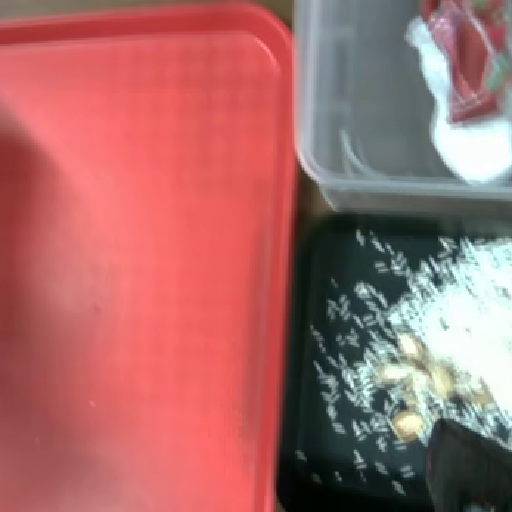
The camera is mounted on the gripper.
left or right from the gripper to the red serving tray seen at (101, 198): Left
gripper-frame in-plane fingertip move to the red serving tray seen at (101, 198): Left by 2.8 in / down by 1.2 in
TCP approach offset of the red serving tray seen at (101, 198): 10.4 in
